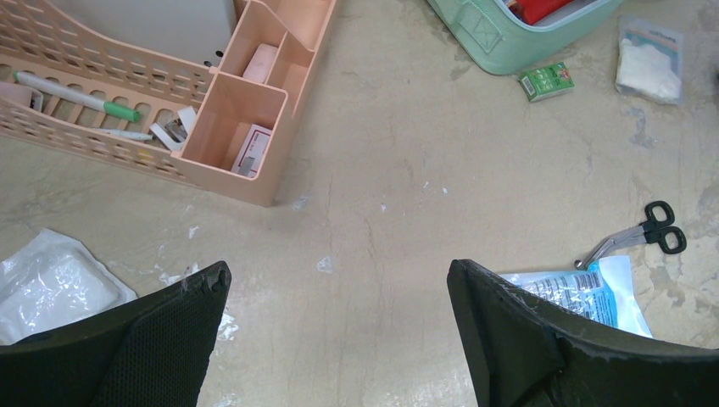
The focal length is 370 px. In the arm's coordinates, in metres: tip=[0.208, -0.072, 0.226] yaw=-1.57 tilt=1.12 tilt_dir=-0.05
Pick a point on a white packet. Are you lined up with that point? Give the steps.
White packet: pixel (50, 284)
Going straight down, the gripper lands at: (331, 294)
Gap right in the picture ≈ -0.247 m
Gap up in the picture ≈ 0.005 m
Picture right, in the arm's axes = (cos(yaw), sin(yaw)) = (cos(-1.57), sin(-1.57)) = (0.001, -1.000)
Picture up, in the arm's axes = (-sin(yaw), cos(yaw)) = (1.000, 0.001)
Move = gap right · picture right + gap up · picture up = -0.247 · (0.001, -1.000) + 0.005 · (1.000, 0.001) = (0.005, 0.247) m
Goal = tip + move = (0.208, -0.072) + (0.005, 0.247) = (0.213, 0.175) m
Length of the move = √(0.005² + 0.247²) = 0.247 m
Lined up (within 0.02 m)? 0.247 ≥ 0.02, so no
